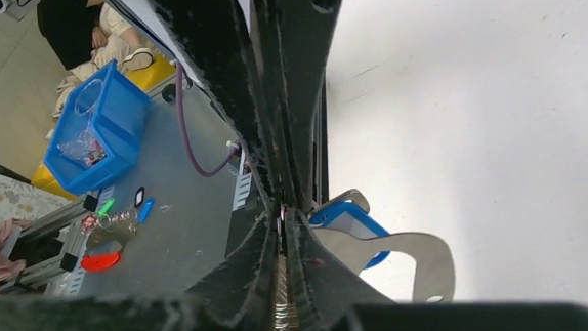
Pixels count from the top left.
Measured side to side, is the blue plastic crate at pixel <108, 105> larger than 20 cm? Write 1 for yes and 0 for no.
1

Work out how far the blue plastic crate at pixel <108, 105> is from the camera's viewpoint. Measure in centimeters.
84.6 cm from the camera.

